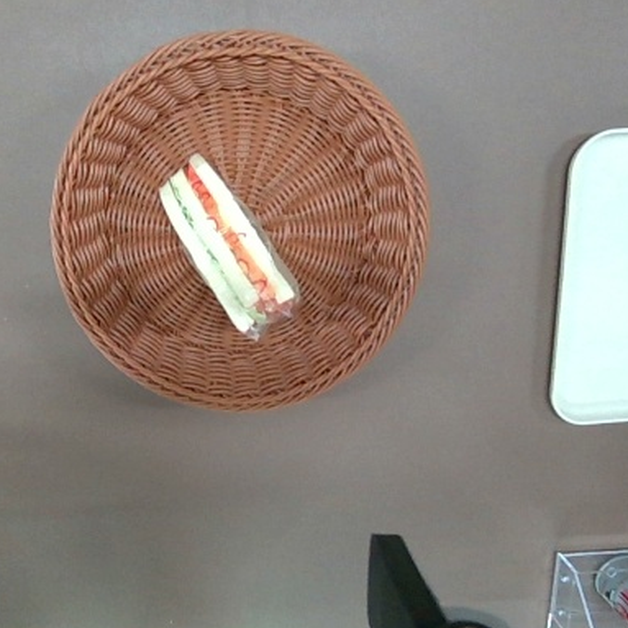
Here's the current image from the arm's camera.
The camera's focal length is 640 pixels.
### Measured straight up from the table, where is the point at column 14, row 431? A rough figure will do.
Measured up from the table, the point at column 14, row 431 is at 0.00 m.

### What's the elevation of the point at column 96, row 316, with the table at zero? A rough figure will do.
Measured up from the table, the point at column 96, row 316 is at 0.05 m.

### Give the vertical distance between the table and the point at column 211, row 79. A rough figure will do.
Relative to the table, the height of the point at column 211, row 79 is 0.03 m.

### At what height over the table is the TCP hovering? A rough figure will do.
To bring its tips level with the table, the hand must descend 0.41 m.

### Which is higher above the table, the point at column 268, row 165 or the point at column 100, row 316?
The one that's higher is the point at column 100, row 316.

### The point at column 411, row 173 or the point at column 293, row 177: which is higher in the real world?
The one that's higher is the point at column 411, row 173.

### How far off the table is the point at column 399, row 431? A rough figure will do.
The point at column 399, row 431 is 0.00 m above the table.

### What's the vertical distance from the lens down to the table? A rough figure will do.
The lens's height over the table is 0.55 m.

